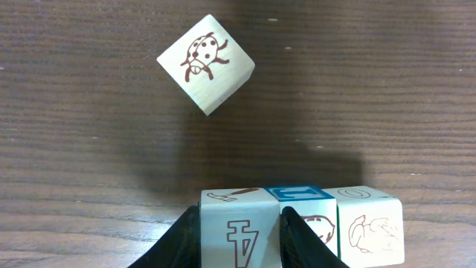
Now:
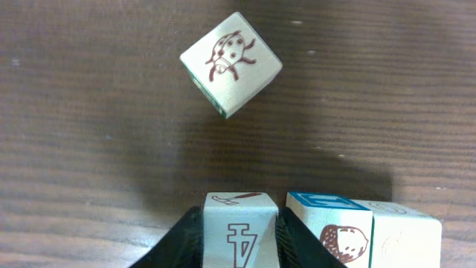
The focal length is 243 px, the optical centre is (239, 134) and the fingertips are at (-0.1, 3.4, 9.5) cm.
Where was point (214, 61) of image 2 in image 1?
[189, 63]
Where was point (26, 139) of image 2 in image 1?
[15, 142]
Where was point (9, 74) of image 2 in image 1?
out of view
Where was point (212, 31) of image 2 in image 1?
[186, 33]
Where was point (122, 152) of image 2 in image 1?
[109, 151]
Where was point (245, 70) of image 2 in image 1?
[219, 70]
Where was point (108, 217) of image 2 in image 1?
[99, 213]
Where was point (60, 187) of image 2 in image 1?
[51, 187]
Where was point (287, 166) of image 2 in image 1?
[268, 159]
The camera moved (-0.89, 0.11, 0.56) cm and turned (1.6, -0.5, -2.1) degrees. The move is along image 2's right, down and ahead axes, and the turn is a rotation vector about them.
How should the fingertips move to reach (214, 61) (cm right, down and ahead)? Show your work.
Same point in image 1: (189, 63)
Lens distortion: small
Corrected for the turn = (189, 63) rotated by (-1.6, 0.5, 2.1) degrees = (194, 69)
Disparity in x = 194 − 214 = -20 px
Pixels from centre = 194 − 239 = -45 px
Depth = (focal length × move right − pixels from centre × move ahead) / disparity = (243 × (-0.89) − (-45) × 0.56) / (-20) = (-216.27 − (-25.2)) / (-20) = -191.07 / (-20) = 9.6 cm
Right of the camera = (x − centre x) × depth / focal length = (214 − 239) × 9.6 / 243 = -1.0 cm
Down from the camera = (y − centre y) × depth / focal length = (61 − 134) × 9.6 / 243 = -2.9 cm
From the fingertips = (right, down, depth) − fingertips = (-1.0, -2.9, 9.6) − (-0.1, 3.4, 9.5) = (-0.9, -6.3, 0.1) cm
Between the fingers? no
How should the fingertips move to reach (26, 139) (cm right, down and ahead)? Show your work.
Same point in image 1: (15, 142)
Lens distortion: small
Corrected for the turn = (15, 142) rotated by (-1.6, 0.5, 2.1) degrees = (18, 141)
Disparity in x = 18 − 26 = -8 px, too small to triangulate
Depth by eye ≈ 11.9 cm
Right of the camera ≈ -10.6 cm
Down from the camera ≈ 0.3 cm
From the fingertips = (right, down, depth) − fingertips = (-10.6, 0.3, 11.9) − (-0.1, 3.4, 9.5) = (-10.5, -3.1, 2.4) cm
Between the fingers? no
